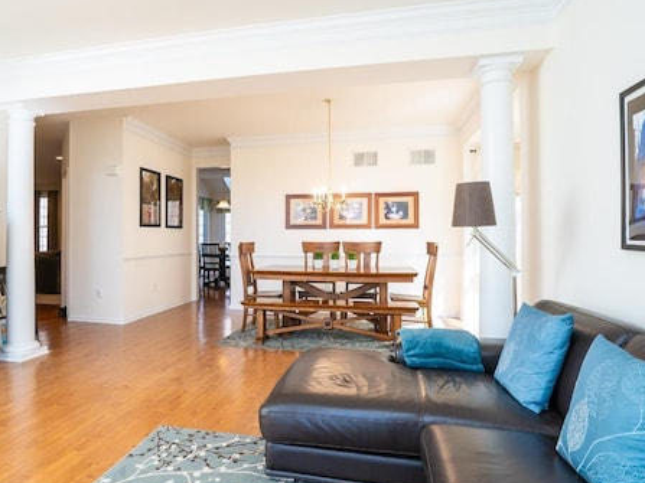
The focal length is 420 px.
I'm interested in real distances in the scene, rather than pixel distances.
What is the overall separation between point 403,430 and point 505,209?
1859 millimetres

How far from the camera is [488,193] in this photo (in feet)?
8.55

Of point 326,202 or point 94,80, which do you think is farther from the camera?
point 326,202

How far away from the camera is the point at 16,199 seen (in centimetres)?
370

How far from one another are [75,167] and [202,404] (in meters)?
4.21

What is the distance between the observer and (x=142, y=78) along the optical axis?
3.30 m

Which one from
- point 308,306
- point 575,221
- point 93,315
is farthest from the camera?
point 93,315

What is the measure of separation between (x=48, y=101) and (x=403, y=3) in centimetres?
314

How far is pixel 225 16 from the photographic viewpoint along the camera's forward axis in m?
2.94

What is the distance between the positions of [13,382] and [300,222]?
4258mm

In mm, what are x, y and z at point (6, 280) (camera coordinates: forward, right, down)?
(3729, -3062, 377)

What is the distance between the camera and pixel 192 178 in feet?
23.8

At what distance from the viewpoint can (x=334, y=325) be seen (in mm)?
4599

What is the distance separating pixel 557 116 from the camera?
113 inches

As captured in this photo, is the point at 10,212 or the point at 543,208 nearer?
the point at 543,208

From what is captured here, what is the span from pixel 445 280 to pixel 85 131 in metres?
5.41

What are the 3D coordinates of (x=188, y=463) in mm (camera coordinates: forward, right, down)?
(2048, -677, 1108)

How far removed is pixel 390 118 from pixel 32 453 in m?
5.21

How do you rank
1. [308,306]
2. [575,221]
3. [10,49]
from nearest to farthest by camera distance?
[575,221]
[10,49]
[308,306]

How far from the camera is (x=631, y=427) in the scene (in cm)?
123

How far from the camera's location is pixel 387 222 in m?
6.34

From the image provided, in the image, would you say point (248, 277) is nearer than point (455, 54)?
No

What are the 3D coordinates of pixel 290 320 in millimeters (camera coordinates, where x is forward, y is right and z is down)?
(5169, -416, 974)
